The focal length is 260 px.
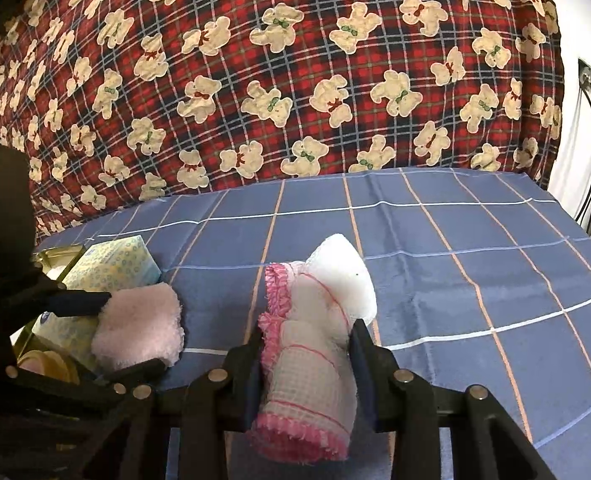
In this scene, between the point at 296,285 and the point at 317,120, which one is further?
the point at 317,120

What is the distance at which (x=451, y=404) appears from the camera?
0.06m

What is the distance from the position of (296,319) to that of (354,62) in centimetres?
34.3

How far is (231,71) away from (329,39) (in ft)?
0.45

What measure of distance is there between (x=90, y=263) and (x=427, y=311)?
0.952 feet

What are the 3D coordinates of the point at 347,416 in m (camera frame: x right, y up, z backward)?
(0.018, -0.063, -0.075)

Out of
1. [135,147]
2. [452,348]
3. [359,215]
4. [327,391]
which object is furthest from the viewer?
[135,147]

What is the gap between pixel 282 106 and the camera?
33.4 cm

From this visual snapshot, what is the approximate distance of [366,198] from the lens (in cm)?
30.8

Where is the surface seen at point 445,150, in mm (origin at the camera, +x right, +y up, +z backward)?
(236, 148, -345)

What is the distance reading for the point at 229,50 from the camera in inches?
10.73

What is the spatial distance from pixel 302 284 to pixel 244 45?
0.33m

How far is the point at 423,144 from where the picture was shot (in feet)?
1.13

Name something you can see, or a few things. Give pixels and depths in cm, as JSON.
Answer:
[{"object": "towel", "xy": [136, 327], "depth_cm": 14.4}]

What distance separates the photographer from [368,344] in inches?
3.65

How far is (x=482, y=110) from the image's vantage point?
0.29 meters

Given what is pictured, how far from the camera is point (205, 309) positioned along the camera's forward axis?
197 mm

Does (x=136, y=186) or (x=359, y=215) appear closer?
(x=359, y=215)
